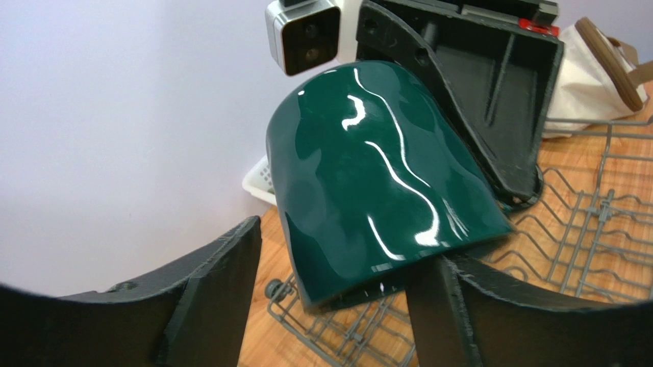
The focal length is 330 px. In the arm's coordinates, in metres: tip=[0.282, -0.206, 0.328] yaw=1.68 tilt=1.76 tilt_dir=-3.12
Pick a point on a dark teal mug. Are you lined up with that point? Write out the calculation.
Dark teal mug: pixel (386, 202)
Spot straight below the gripper: (329, 228)
Offset right in the picture ~ 0.034 m
Offset up in the picture ~ -0.028 m (as if seen from straight overhead; perspective puts the point's pixel above the landing spot)
Picture right, in the arm's axes = (cos(yaw), sin(yaw)) = (cos(1.68), sin(1.68)) = (-0.109, 0.994)
Picture up, in the arm's axes = (-sin(yaw), cos(yaw)) = (-0.994, -0.109)
Move = offset right * picture right + offset up * picture up = 0.034 * (-0.109, 0.994) + (-0.028) * (-0.994, -0.109) = (0.024, 0.037) m
Target = tip + move = (0.282, -0.206) + (0.024, 0.037) = (0.306, -0.169) m
Length of the move = sqrt(0.024**2 + 0.037**2) = 0.044 m
Lined up (within 0.02 m)? 0.044 >= 0.02, so no
